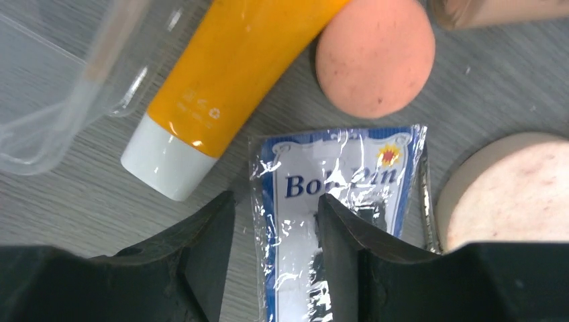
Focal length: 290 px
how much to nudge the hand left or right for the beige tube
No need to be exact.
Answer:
About 0.07 meters to the right.
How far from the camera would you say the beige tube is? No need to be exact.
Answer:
Depth: 0.10 meters.
